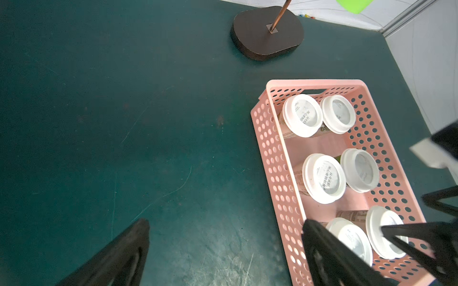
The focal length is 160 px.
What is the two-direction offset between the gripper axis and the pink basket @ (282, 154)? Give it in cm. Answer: 8.5 cm to the right / 4.3 cm down
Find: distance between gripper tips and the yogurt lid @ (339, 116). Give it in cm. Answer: 30.7 cm
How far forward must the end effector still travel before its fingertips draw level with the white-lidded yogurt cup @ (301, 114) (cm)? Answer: 20.1 cm
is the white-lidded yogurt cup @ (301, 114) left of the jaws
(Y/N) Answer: N
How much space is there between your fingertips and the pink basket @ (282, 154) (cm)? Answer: 17.5 cm
